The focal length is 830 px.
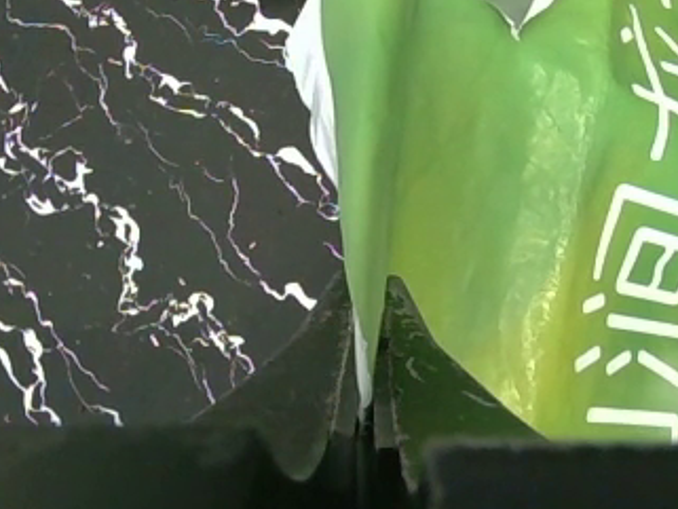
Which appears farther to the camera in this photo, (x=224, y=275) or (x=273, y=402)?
(x=224, y=275)

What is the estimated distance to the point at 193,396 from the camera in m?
0.479

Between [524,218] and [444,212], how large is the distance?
0.059 feet

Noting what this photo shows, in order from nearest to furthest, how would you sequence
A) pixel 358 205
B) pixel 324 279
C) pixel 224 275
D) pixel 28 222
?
pixel 358 205, pixel 324 279, pixel 224 275, pixel 28 222

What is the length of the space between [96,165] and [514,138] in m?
0.399

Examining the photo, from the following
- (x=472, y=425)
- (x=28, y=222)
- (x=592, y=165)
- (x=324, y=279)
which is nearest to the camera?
(x=472, y=425)

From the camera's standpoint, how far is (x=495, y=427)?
84 millimetres

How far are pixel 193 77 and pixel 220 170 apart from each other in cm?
5.9

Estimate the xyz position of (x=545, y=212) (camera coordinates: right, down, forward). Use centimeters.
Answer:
(4.2, -0.9, 16.5)

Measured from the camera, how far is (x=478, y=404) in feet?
0.294

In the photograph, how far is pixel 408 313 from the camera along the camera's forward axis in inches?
4.83

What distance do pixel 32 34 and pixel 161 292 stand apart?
0.664ft

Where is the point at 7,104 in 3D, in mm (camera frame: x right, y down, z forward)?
(-223, -101, 557)

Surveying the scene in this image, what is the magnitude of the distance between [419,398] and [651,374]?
0.113 metres

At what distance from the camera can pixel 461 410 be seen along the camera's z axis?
0.287 ft

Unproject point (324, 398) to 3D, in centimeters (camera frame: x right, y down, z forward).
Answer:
(-0.1, 1.5, 9.0)

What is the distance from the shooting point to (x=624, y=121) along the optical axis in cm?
17.2

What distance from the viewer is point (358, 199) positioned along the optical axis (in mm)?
122

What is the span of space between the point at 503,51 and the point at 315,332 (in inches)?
3.23

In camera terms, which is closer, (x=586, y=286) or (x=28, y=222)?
(x=586, y=286)

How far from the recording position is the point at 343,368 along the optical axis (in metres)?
0.100

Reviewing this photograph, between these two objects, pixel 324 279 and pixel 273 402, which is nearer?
pixel 273 402

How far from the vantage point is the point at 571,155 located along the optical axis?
166mm
